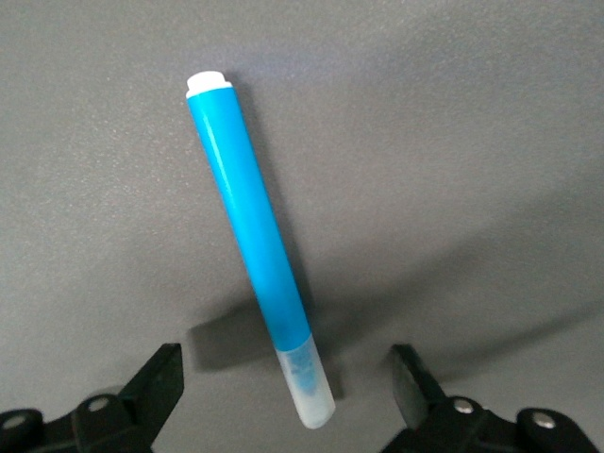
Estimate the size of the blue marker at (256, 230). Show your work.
Actual size ~ 13.4 cm
Edge pixels: (203, 71), (321, 426)
Size in pixels = sqrt((321 - 203)**2 + (426 - 71)**2) = 374 px
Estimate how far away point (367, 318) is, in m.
0.141
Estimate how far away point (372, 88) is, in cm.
11.8
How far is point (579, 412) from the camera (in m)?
0.142
